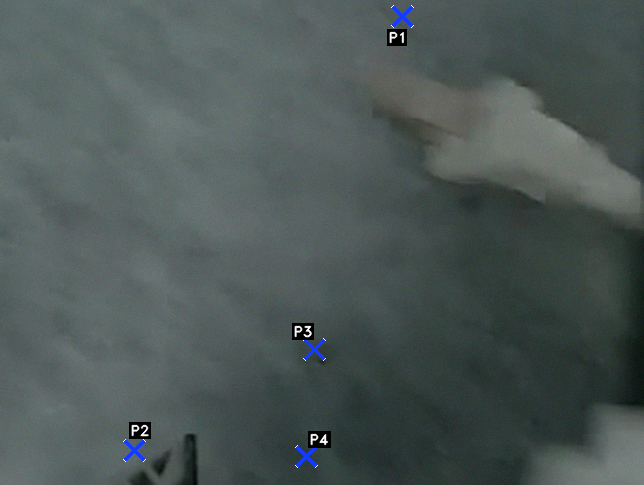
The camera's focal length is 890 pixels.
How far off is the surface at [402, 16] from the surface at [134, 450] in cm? 9.0 cm
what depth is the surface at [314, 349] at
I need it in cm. 15.3 cm
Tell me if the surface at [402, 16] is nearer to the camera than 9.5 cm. nope
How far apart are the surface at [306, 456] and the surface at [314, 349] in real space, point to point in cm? 1.8 cm
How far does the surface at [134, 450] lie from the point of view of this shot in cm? 14.7 cm
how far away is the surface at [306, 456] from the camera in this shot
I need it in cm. 15.0 cm
